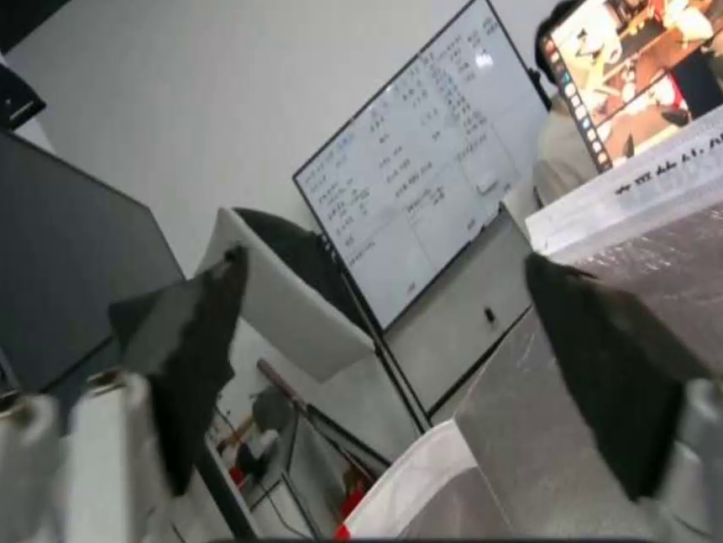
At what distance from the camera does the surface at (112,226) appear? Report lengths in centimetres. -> 108.7
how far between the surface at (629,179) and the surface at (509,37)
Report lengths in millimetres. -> 3405
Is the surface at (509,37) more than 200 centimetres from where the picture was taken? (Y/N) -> Y
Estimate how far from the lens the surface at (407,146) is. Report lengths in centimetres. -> 310.3
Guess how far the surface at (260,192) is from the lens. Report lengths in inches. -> 117.5
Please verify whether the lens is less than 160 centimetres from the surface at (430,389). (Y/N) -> N
